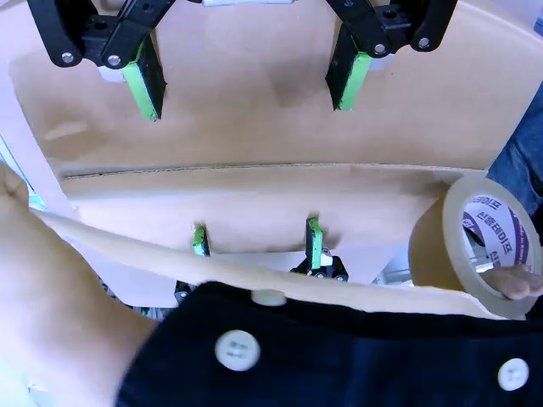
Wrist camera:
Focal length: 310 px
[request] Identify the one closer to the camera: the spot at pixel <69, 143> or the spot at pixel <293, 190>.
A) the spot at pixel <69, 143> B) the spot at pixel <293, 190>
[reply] A
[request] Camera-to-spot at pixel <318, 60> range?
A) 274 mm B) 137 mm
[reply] B
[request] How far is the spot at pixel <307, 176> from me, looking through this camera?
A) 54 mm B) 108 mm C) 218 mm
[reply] C
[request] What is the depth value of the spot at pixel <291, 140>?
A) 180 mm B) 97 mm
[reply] A
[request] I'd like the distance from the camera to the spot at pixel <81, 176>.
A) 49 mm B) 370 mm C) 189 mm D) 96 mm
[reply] C
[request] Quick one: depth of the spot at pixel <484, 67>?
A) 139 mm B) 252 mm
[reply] A
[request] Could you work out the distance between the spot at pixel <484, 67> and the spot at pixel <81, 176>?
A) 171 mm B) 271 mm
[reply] B
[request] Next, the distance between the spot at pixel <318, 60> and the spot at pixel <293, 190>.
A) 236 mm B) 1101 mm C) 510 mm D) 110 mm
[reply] D
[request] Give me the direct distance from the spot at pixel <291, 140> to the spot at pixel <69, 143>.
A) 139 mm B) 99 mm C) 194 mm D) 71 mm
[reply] A
